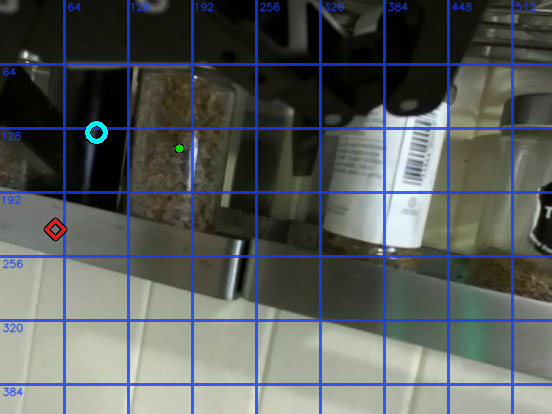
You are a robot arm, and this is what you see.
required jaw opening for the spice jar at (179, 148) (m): 0.04
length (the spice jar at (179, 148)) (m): 0.06
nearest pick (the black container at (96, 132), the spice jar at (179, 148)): spice jar
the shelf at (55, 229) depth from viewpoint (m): 0.18
